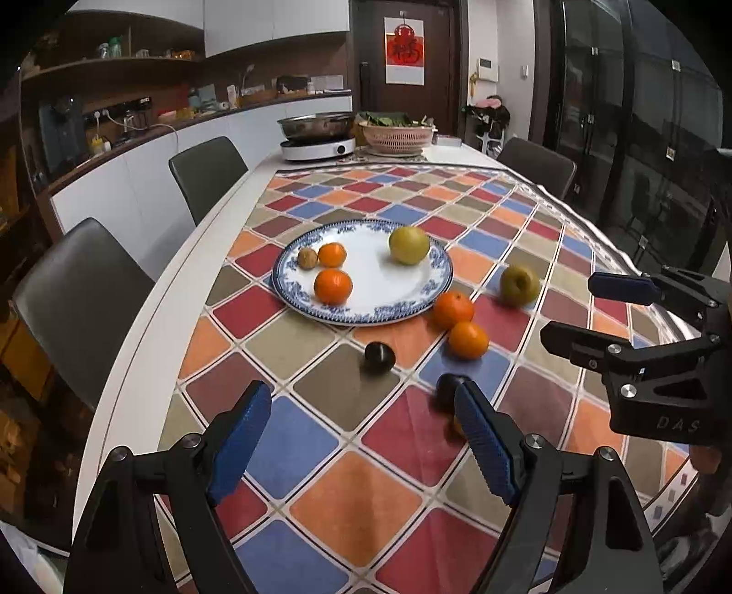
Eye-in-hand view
From where the picture was taken, the small brown fruit at (307, 257) is about 13.1 inches away.
From where the picture was taken, the cloth at (375, 498) is about 6.3 inches away.
From where the picture was taken, the pear at (409, 245) is about 12.5 inches away.
From where the picture was taken, the plate at (293, 285) is about 12.2 inches away.
From where the picture was taken, the dark plum at (379, 357) is about 8.9 inches away.
The real width of the pear at (409, 245) is roughly 2.0 inches.
Edge to edge, the dark plum at (379, 357) spans 1.0 inches.
